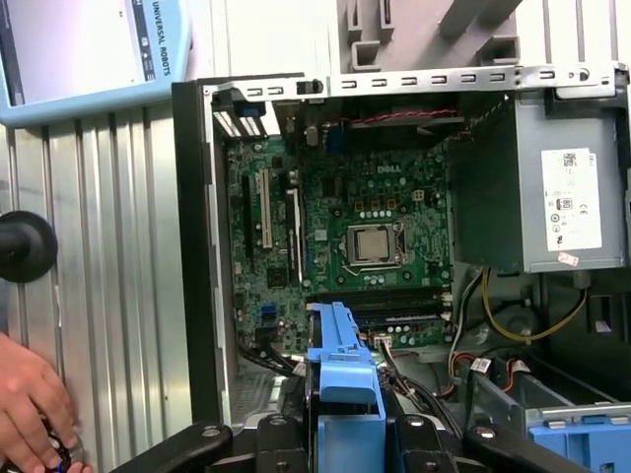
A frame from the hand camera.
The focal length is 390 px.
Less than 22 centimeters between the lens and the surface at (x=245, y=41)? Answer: Nope
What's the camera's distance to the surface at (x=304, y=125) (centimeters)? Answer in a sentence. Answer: The surface at (x=304, y=125) is at a depth of 39.8 centimeters.
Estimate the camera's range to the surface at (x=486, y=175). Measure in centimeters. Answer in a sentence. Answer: In camera coordinates, the surface at (x=486, y=175) has a depth of 35.5 centimeters.
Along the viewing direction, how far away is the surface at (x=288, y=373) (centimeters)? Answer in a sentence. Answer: Along the camera's viewing axis, the surface at (x=288, y=373) is 37.9 centimeters out.
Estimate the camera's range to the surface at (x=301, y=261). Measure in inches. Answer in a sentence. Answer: The range from the camera to the surface at (x=301, y=261) is 14.4 inches.
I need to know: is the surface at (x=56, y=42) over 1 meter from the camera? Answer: Nope
